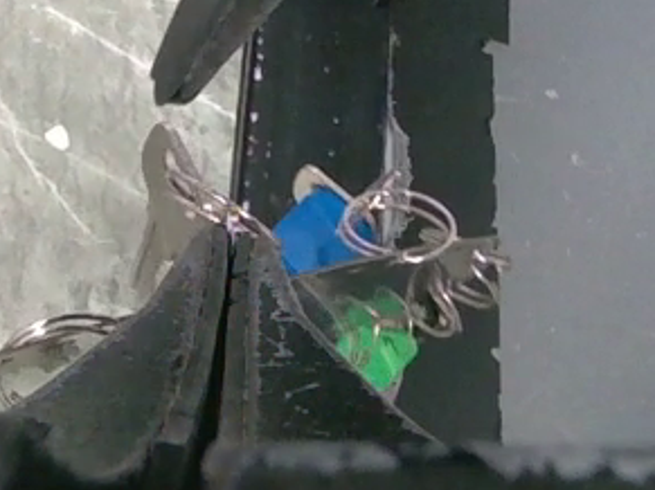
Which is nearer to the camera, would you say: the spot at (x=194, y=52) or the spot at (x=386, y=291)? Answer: Going with the spot at (x=194, y=52).
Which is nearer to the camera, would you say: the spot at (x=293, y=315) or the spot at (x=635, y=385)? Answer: Going with the spot at (x=293, y=315).
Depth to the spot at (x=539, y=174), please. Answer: I'd estimate 449 millimetres.
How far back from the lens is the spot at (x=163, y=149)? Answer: Around 396 millimetres.
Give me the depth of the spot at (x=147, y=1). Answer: Around 412 millimetres.
